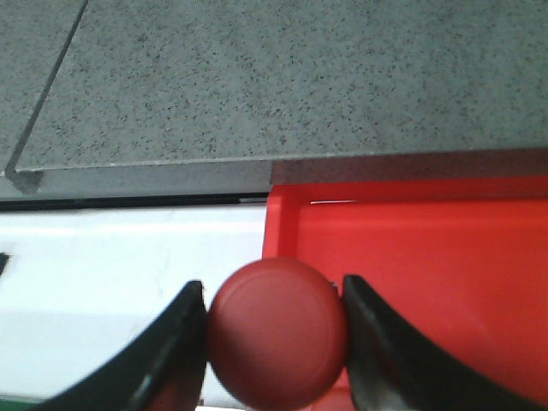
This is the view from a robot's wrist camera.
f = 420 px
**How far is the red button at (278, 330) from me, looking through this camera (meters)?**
0.098 m

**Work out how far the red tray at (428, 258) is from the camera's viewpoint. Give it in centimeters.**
34.5 cm

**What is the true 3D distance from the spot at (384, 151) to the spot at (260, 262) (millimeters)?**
212 mm

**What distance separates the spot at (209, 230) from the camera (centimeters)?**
40.7 cm

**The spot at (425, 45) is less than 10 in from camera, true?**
nope

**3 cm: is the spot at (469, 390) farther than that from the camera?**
yep

